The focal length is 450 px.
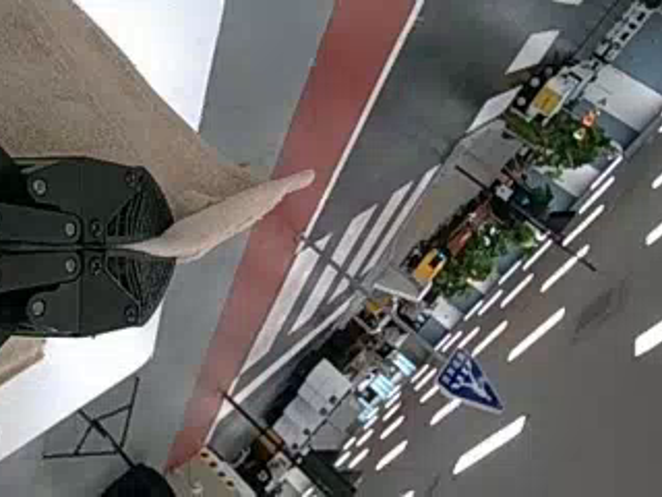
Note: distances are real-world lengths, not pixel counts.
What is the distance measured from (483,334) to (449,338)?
9.849 ft

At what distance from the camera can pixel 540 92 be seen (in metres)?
7.693

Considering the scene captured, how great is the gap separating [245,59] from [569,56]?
1018.2 centimetres

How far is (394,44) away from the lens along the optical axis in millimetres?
2819

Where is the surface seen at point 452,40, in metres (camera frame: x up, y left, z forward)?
(1.670, -0.969, 3.582)

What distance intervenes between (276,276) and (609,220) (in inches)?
278.74

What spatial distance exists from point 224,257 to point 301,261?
1425 millimetres

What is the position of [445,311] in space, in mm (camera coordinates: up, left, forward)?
(-1959, -3553, 13962)

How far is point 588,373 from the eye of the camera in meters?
4.302

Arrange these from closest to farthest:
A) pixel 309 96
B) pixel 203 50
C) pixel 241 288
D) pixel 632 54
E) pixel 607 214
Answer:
pixel 203 50
pixel 309 96
pixel 241 288
pixel 607 214
pixel 632 54

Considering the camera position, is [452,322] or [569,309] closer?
[569,309]

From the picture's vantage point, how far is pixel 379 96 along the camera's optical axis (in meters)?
3.194

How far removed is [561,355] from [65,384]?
224.20 inches

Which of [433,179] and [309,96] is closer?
[309,96]

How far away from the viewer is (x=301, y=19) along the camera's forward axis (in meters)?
1.956

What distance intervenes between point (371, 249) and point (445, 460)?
308.5cm

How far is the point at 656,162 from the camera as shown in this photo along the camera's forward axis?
8.479 m

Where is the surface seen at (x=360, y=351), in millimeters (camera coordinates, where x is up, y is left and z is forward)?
(-2261, -655, 9917)

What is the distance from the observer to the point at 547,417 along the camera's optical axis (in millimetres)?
4418

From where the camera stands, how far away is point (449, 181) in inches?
319.85

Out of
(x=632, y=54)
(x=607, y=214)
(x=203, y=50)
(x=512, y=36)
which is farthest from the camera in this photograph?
(x=632, y=54)

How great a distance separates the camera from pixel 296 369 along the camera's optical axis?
8.942 metres
